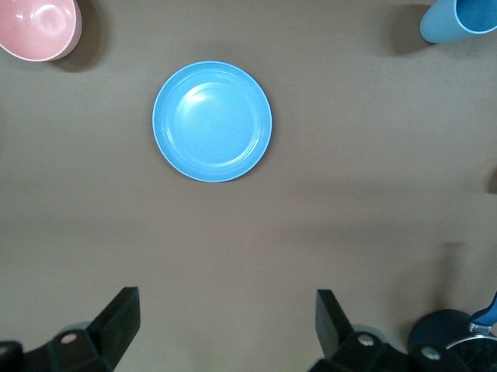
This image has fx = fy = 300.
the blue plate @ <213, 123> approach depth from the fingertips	37.3 cm
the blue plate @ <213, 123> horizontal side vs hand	Left
